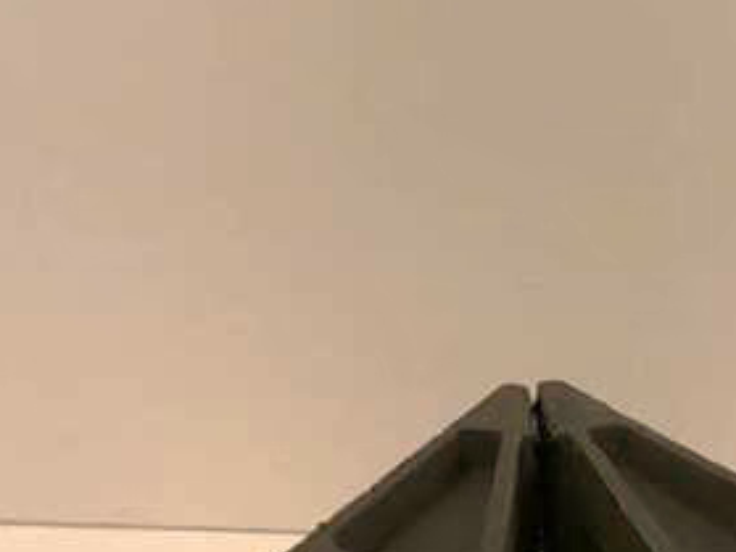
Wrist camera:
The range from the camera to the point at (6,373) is 667 mm.
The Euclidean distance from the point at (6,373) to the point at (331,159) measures 235 mm.
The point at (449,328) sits 625 mm from the camera.
